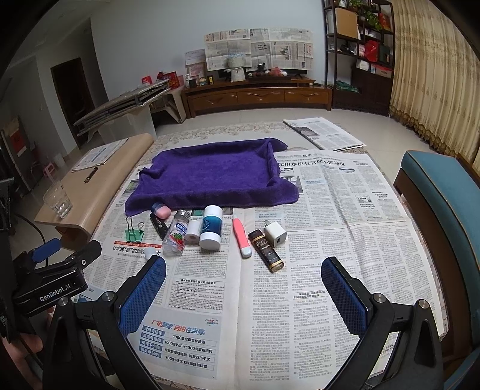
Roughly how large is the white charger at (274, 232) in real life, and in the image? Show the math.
Physical span ≈ 5.0 cm
Edge pixels: (264, 220), (282, 242)
Apparent span = sqrt((282 - 264)^2 + (242 - 220)^2) = 28 px
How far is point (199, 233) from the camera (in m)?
0.312
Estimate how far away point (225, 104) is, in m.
1.999
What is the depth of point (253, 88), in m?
1.846
